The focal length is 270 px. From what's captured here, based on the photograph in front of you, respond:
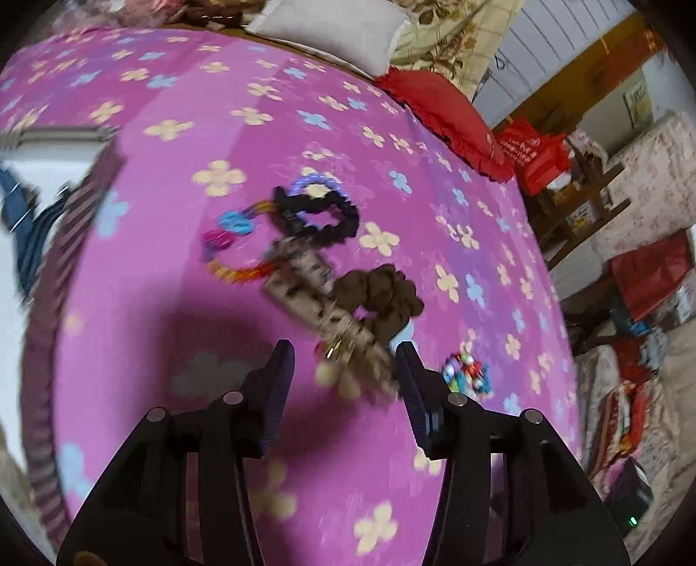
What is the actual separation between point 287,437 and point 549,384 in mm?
421

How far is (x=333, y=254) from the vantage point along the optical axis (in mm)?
206

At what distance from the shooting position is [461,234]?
33.2cm

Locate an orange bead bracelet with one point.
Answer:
(235, 272)

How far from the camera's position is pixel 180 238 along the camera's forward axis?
149 millimetres

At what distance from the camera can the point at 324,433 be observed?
145 mm

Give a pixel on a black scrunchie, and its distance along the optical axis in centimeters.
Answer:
(322, 213), 21.7 centimeters

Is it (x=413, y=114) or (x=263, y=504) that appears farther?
(x=413, y=114)

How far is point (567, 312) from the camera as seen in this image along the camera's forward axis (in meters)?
1.311

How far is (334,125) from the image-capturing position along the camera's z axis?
0.295 m

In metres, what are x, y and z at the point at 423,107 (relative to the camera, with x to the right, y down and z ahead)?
(0.173, -0.389, 0.477)

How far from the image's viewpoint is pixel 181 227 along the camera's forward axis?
5.97 inches

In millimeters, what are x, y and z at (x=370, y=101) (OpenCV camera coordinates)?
(47, -325, 395)

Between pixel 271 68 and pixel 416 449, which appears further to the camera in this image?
pixel 271 68

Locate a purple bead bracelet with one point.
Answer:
(313, 181)

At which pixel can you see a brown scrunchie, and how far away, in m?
(383,296), 0.193 m

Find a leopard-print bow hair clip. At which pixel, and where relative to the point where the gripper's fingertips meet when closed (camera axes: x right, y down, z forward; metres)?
(318, 301), offset (-0.015, -0.025, 0.028)

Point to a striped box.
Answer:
(65, 244)

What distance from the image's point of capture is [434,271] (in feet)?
0.865

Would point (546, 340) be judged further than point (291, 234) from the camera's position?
Yes

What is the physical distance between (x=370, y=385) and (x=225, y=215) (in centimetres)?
15.4

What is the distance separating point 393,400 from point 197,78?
40.1 centimetres
